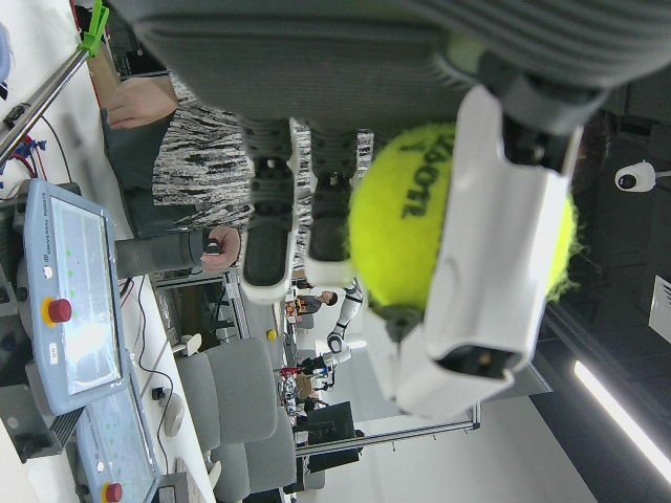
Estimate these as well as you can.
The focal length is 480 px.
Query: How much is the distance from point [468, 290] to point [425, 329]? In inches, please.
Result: That's roughly 0.5 inches.
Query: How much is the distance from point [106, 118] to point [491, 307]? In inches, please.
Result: That's roughly 49.9 inches.
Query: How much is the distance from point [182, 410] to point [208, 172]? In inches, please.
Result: That's roughly 28.2 inches.
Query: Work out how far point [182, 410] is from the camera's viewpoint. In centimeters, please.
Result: 139.2 centimeters or so.
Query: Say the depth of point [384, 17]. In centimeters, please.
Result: Roughly 7.6 centimeters.
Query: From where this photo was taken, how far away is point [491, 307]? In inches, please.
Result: The camera is 2.9 inches from point [491, 307].
